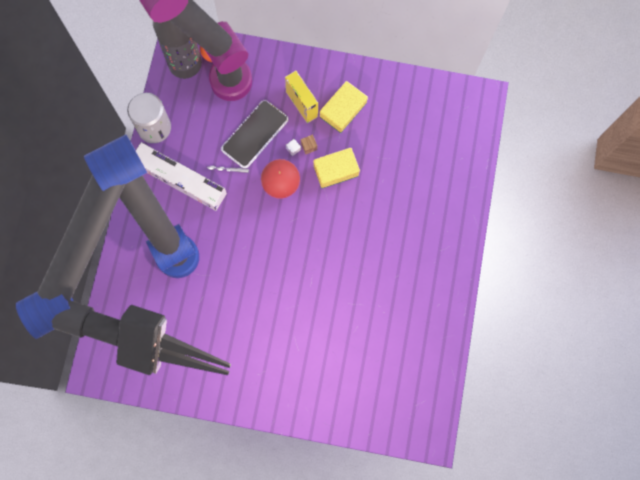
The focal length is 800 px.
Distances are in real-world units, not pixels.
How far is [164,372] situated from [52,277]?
425 millimetres

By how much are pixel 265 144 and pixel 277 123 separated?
5.5 cm

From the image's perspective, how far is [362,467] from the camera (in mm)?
2423

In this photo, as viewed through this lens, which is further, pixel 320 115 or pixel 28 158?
pixel 28 158

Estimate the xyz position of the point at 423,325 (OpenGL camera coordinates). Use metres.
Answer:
(0.216, -0.179, -1.676)

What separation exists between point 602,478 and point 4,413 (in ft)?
5.991

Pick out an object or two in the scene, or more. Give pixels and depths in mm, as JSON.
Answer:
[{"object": "phone", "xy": [254, 134], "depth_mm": 1759}]

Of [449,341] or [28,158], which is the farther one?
[28,158]

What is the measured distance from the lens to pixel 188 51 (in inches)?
66.46

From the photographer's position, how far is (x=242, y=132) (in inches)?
69.29

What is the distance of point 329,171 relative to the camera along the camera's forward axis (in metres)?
1.708

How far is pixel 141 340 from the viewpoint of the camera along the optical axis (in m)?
1.283

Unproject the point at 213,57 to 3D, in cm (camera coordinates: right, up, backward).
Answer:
(-21.4, 36.6, -161.0)

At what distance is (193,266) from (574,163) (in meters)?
1.517

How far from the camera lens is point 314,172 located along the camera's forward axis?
1750mm

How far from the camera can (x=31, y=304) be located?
1.298 meters

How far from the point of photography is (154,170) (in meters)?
1.702

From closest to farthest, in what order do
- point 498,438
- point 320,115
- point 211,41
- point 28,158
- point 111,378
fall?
point 211,41, point 111,378, point 320,115, point 28,158, point 498,438
